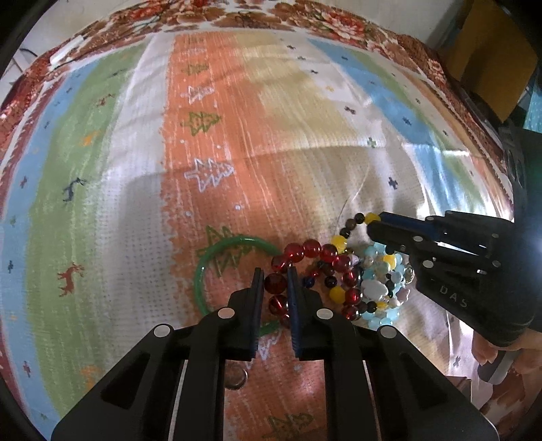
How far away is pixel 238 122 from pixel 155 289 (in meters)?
0.173

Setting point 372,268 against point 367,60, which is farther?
point 367,60

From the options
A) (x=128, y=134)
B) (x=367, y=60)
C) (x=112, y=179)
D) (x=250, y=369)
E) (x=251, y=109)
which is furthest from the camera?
(x=367, y=60)

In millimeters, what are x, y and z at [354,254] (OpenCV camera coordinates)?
(67, 26, 166)

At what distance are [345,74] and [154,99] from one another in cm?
32.5

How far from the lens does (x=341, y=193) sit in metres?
0.185

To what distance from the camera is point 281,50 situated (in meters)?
0.296

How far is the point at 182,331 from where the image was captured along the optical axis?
0.221 ft

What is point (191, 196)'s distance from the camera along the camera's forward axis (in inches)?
6.14

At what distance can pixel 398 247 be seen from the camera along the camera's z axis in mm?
130

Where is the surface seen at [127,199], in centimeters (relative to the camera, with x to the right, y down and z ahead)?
(-12.2, -2.0, 14.1)

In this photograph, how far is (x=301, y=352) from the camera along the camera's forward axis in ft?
0.211

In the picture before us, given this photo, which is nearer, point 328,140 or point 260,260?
point 260,260

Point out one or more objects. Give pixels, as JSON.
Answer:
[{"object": "red bead bracelet", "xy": [312, 250]}, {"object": "green bangle", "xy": [200, 270]}]

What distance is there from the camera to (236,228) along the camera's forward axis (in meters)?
0.155

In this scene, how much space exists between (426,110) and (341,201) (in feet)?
1.472

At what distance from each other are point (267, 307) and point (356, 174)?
0.152m

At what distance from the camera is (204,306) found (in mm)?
127
